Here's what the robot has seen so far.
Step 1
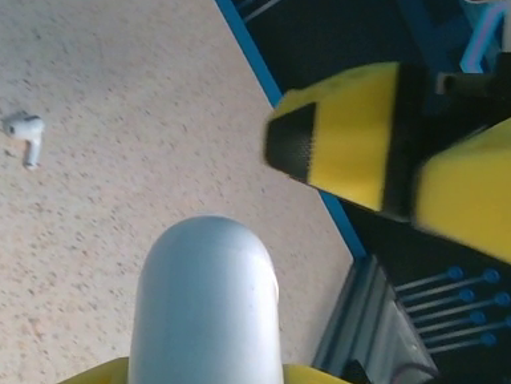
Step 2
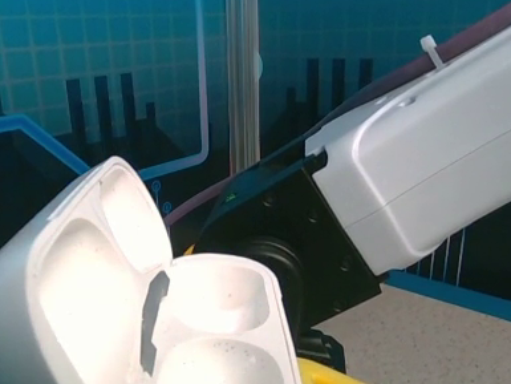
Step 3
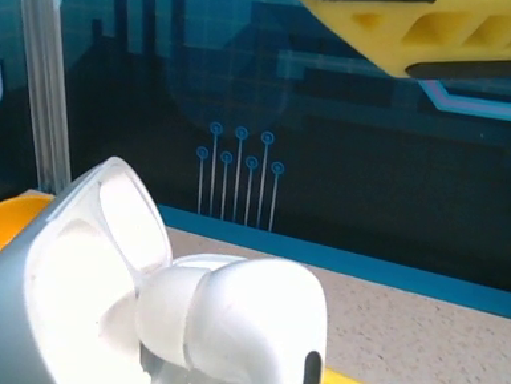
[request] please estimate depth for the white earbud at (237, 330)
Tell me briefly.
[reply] Close to 0.052 meters.
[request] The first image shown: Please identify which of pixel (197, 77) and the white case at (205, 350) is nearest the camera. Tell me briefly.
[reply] It looks like the white case at (205, 350) is nearer.
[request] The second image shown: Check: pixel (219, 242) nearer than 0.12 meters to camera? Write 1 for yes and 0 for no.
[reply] 0
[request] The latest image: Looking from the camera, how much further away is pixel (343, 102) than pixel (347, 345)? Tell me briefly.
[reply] by 0.112 meters
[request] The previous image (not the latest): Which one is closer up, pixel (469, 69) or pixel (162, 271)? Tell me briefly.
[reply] Should be pixel (162, 271).
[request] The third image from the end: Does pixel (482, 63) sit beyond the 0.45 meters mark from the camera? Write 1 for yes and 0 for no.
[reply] 1
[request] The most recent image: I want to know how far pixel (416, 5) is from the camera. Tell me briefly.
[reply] Approximately 0.083 meters.
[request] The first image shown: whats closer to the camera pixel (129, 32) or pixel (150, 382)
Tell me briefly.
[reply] That would be pixel (150, 382).
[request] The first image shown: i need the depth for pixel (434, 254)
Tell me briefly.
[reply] I'd estimate 0.712 meters.
